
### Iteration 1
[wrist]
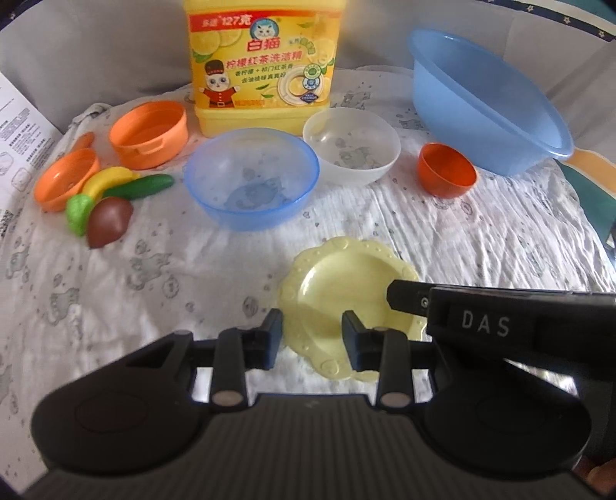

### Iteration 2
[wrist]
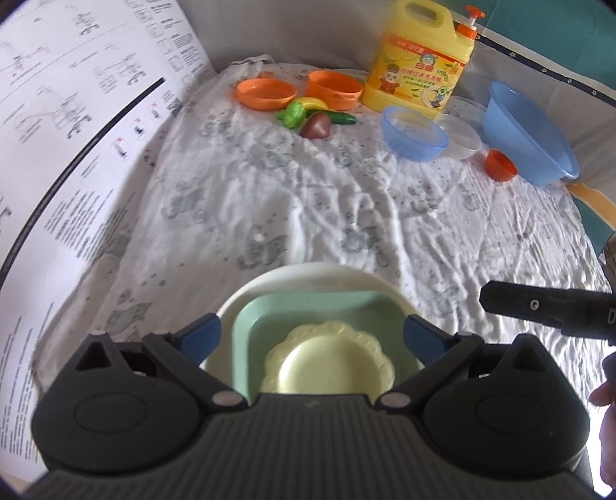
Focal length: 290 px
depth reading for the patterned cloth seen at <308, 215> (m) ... 0.29
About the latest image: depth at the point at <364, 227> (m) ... 0.30
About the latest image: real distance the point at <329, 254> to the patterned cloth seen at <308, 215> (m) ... 0.05
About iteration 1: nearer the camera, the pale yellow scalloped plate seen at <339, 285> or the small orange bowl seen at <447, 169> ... pale yellow scalloped plate
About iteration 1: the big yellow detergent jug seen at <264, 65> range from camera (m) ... 0.23
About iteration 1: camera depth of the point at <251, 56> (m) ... 0.22
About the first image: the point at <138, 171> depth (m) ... 0.25
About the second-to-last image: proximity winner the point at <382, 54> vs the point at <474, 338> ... point at <474, 338>
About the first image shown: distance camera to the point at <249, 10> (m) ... 0.18
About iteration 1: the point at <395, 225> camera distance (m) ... 0.25
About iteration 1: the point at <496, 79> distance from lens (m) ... 0.35
